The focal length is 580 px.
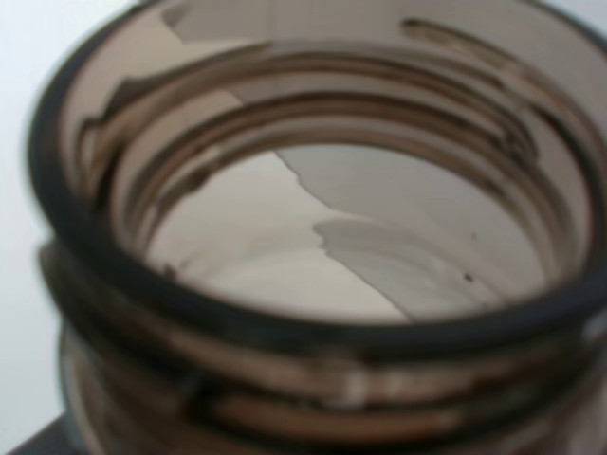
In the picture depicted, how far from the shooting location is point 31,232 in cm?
31.0

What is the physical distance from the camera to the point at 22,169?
316mm

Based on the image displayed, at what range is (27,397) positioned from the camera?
28.4 cm

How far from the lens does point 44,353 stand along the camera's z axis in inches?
11.65

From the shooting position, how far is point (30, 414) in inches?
11.14

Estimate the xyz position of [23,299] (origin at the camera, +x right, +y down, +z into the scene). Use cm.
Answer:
(-14.4, 3.6, 29.7)

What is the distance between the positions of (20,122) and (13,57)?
0.130ft

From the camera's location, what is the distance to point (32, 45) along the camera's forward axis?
34.0 centimetres

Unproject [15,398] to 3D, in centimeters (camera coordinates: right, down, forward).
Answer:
(-14.0, 8.2, 28.1)

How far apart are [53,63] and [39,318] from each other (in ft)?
0.502

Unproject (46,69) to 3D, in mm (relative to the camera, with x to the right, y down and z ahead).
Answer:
(-152, -93, 343)

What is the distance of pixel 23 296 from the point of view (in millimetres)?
297

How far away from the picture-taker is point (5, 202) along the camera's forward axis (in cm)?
30.5

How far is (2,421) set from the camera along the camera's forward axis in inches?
10.79
